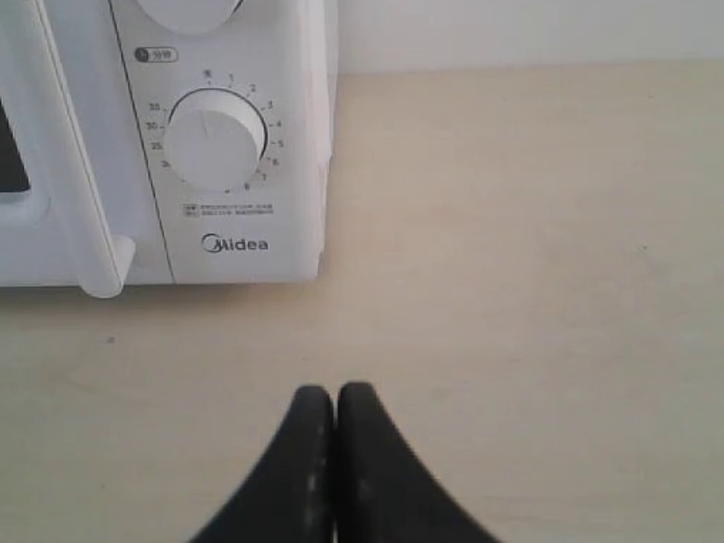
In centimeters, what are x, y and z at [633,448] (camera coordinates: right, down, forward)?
(11.9, 7.7, 31.9)

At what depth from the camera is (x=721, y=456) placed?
315mm

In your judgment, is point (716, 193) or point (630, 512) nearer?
point (630, 512)

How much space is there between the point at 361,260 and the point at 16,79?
0.22m

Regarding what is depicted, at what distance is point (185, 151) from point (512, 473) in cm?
20.3

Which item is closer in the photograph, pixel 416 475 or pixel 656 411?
pixel 416 475

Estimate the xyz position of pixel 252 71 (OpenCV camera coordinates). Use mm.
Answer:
(-49, -89, 310)

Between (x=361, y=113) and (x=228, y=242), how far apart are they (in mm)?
269

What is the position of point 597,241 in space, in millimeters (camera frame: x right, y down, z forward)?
(146, -19, 443)

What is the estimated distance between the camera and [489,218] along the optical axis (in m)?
0.47

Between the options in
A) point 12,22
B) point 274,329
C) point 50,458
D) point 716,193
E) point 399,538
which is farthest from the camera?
point 716,193

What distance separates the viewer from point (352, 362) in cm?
36.3

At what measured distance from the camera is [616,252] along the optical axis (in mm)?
433

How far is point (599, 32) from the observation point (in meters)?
0.64

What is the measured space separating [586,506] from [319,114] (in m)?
0.23

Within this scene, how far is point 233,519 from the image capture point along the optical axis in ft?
0.25

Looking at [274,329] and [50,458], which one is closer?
[50,458]

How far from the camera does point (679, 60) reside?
662 mm

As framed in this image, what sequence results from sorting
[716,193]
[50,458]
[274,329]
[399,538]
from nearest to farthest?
[399,538]
[50,458]
[274,329]
[716,193]

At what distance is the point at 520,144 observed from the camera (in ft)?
1.79

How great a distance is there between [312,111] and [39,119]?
123 millimetres

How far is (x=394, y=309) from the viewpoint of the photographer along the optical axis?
1.298 ft

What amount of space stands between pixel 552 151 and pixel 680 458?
281mm
